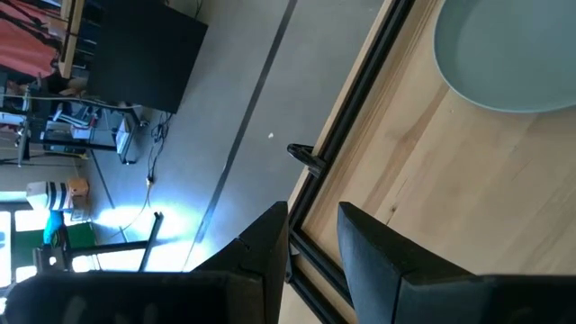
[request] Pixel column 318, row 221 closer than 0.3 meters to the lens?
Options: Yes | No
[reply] No
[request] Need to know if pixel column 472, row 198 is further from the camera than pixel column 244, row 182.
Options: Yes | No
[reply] No
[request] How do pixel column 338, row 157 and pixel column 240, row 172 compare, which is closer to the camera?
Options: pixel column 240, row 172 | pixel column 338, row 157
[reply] pixel column 338, row 157
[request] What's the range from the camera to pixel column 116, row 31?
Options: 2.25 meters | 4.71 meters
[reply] 2.25 meters
